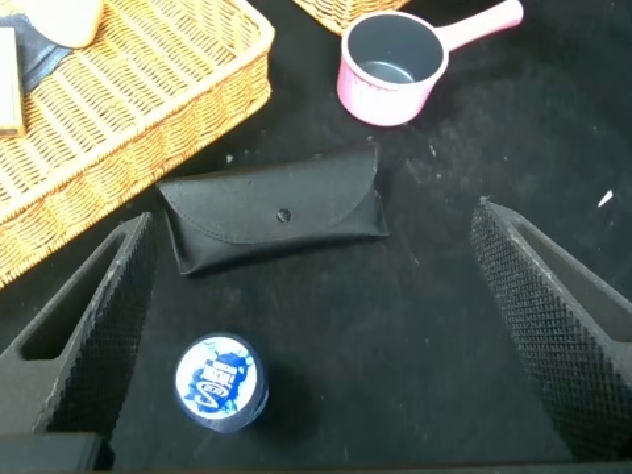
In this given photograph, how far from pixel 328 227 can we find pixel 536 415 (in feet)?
0.625

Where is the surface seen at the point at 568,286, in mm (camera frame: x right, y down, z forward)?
(52, 10, 93)

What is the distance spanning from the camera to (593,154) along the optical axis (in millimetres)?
398

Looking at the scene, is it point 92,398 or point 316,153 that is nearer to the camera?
point 92,398

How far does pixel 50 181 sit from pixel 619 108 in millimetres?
493

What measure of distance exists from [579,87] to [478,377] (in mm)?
308

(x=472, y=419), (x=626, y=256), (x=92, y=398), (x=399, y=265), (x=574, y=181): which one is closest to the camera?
(x=92, y=398)

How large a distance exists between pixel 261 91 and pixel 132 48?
137 millimetres

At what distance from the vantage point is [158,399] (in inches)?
10.86

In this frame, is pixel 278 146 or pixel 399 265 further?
pixel 278 146

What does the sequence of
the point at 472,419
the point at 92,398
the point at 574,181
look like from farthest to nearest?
the point at 574,181 > the point at 472,419 > the point at 92,398

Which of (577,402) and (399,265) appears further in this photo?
(399,265)

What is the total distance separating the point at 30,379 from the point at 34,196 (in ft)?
0.775

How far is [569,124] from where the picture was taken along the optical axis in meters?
0.411

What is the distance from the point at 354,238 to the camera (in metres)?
0.338

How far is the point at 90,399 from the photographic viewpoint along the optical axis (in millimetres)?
75

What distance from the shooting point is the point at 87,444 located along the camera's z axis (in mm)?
58

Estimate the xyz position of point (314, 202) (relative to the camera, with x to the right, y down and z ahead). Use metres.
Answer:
(-0.002, -0.026, 0.315)

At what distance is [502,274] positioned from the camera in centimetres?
11.1

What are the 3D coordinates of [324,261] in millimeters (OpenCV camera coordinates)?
(6, 19, 330)

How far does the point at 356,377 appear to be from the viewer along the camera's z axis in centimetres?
29.7

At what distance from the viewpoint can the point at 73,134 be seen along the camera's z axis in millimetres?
343

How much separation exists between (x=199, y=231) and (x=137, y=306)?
209 mm
